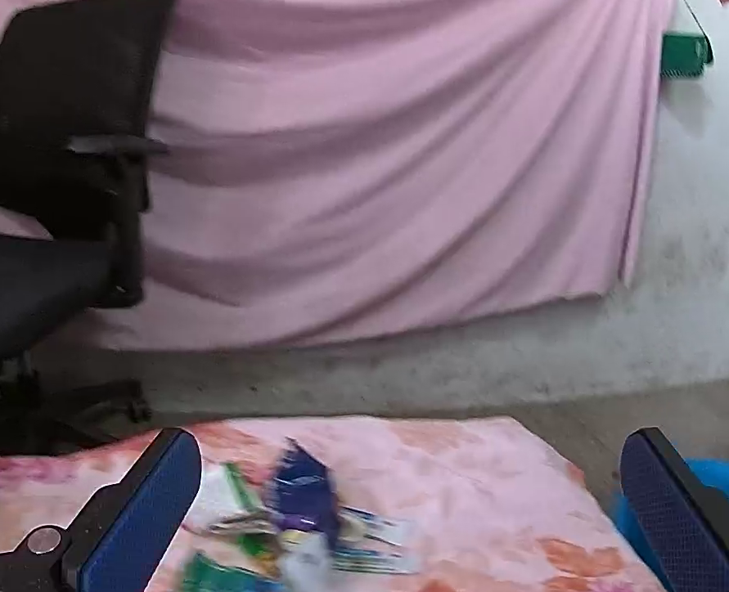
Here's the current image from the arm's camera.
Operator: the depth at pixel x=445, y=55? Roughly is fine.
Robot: I'd estimate 101 cm.
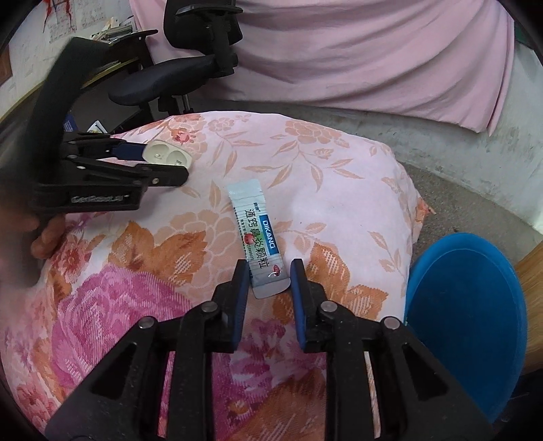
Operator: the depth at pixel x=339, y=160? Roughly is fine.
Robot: I'd estimate 19 cm.
